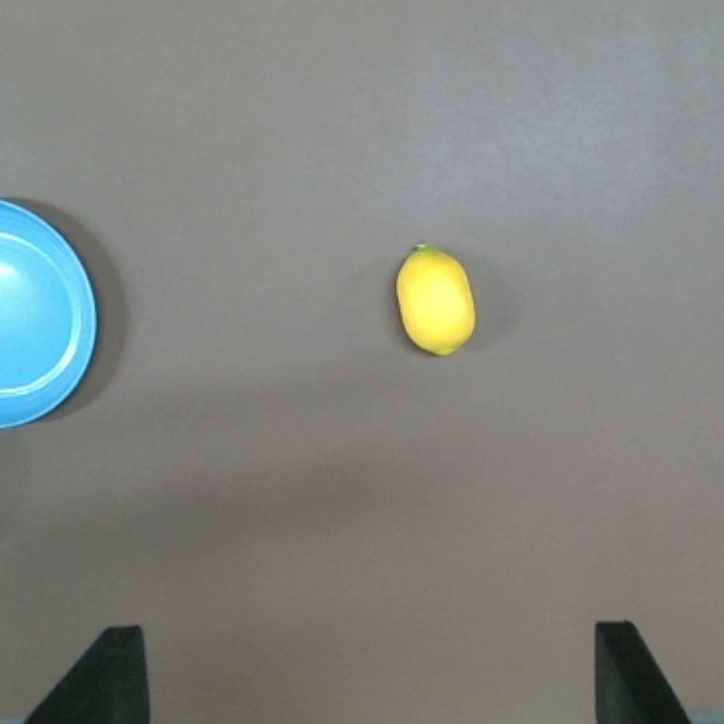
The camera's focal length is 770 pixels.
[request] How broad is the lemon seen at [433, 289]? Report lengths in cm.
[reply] 5.9 centimeters.
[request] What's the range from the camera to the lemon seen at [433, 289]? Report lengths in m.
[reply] 0.601 meters.
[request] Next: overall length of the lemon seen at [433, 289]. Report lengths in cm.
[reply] 9.1 centimeters.
